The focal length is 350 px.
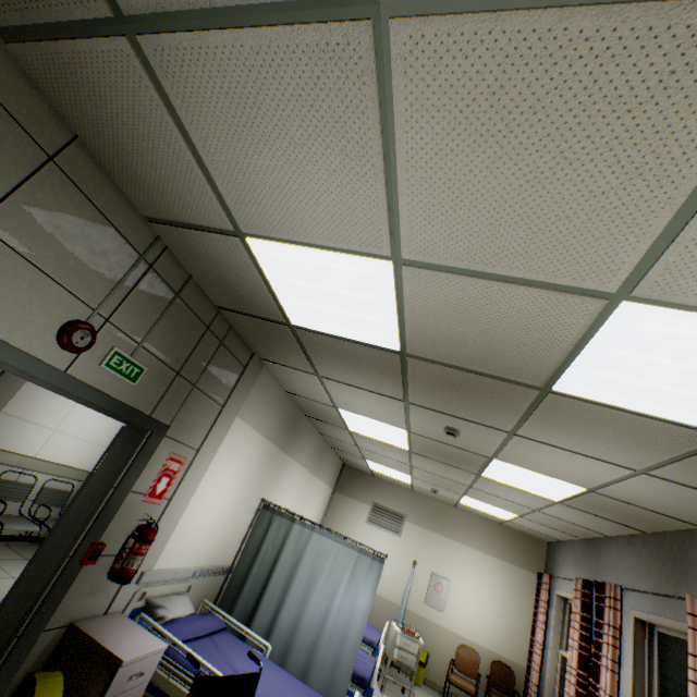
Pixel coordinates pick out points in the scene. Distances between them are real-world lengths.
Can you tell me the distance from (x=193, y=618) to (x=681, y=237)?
4559mm

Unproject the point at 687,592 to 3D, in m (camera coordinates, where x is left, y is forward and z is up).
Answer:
(-3.34, 3.43, -2.41)

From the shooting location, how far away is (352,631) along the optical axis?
3.97m

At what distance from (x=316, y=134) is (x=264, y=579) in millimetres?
4964

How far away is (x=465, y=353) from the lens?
2.34 meters

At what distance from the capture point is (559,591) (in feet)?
20.6

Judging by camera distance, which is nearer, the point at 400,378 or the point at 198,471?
the point at 400,378

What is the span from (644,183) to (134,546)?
386 centimetres

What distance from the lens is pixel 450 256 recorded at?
5.46 feet

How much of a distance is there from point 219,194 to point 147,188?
0.54m

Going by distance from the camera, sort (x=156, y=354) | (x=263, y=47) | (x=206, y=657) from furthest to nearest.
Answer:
(x=206, y=657), (x=156, y=354), (x=263, y=47)

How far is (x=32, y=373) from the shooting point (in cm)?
198

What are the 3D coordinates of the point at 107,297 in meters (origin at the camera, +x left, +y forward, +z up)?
(1.58, 2.28, 0.33)

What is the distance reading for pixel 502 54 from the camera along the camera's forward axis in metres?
0.97

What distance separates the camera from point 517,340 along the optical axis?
6.61ft

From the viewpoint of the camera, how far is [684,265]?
4.19ft

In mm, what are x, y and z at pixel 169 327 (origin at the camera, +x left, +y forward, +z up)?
(1447, 2814, 172)

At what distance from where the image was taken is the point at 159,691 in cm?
272

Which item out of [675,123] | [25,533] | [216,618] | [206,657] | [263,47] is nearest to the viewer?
[675,123]

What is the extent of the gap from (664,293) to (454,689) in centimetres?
860

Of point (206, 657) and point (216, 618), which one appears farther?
point (216, 618)

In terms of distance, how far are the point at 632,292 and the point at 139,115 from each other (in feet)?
7.67

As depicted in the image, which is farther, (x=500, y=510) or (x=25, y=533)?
(x=500, y=510)
